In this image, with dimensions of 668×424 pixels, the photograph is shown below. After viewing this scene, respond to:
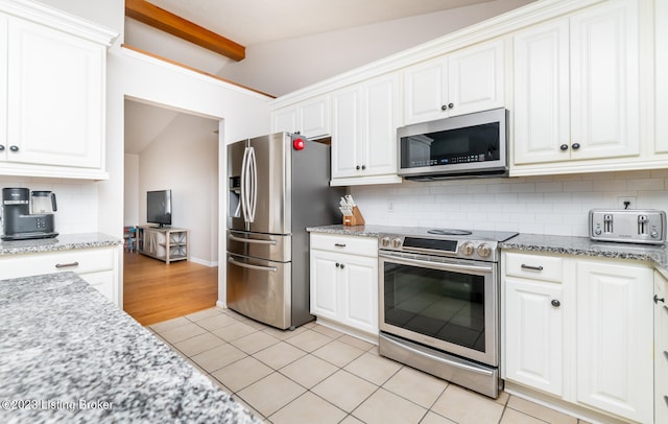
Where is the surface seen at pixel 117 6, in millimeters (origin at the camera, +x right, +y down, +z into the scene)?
(-1992, -1886, 2793)

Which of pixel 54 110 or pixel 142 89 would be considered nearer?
pixel 54 110

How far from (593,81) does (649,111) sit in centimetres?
31

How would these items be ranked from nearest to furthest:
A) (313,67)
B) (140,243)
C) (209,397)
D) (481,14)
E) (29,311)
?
1. (209,397)
2. (29,311)
3. (481,14)
4. (313,67)
5. (140,243)

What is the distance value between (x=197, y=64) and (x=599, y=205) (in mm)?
5010

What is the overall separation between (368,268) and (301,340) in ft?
2.77

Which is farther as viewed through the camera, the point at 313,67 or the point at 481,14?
the point at 313,67

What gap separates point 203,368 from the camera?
6.98 ft

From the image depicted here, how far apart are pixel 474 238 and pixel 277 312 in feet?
5.85

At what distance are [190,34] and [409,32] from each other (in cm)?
255

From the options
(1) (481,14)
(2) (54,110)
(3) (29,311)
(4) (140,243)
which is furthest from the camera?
(4) (140,243)

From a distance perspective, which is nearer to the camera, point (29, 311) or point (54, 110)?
point (29, 311)

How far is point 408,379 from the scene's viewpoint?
1.98 meters

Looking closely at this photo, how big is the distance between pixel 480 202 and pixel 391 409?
162 centimetres

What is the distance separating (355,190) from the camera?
324 cm

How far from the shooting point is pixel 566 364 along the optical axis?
1.61 meters

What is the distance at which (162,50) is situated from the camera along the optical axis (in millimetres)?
4035

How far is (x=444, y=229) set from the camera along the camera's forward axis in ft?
8.15

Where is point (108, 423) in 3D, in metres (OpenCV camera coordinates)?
(-0.27, 0.25, 0.36)

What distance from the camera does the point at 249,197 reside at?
287 cm

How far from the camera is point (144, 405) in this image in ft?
1.31

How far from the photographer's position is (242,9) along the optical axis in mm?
3090

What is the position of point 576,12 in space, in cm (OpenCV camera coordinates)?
(141, -116, 176)
